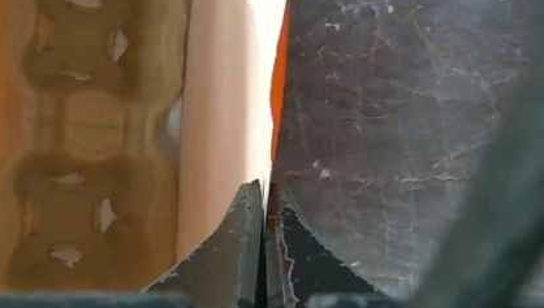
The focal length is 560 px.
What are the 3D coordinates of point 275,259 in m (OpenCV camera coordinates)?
(0.001, 0.017, 0.094)

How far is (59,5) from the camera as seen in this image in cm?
19.8

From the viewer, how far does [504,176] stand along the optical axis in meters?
0.246

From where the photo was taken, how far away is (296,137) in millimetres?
315

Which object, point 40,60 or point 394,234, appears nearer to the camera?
point 40,60

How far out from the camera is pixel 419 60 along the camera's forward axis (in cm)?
27.1

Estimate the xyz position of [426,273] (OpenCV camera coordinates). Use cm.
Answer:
(7.0, 5.4, 25.8)

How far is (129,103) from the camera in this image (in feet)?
0.669

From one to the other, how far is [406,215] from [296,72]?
101mm

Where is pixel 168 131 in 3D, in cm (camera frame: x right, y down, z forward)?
(-3.8, -0.8, 20.5)

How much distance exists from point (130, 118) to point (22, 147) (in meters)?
0.037

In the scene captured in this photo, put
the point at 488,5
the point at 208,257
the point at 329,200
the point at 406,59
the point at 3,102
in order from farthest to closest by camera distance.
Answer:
the point at 329,200, the point at 406,59, the point at 488,5, the point at 3,102, the point at 208,257

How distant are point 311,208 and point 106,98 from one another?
142 millimetres

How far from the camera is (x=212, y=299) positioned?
0.250ft

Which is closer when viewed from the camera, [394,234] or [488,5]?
[488,5]

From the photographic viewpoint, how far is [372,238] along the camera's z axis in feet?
0.934

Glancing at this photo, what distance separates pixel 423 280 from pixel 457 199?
4.0 cm

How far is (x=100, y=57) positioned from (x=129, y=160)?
3.9cm

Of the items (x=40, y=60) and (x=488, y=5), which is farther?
(x=488, y=5)

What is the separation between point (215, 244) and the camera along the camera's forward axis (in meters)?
0.100

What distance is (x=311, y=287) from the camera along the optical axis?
8.0cm

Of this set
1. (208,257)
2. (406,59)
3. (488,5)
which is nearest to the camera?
(208,257)

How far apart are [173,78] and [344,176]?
0.122 m
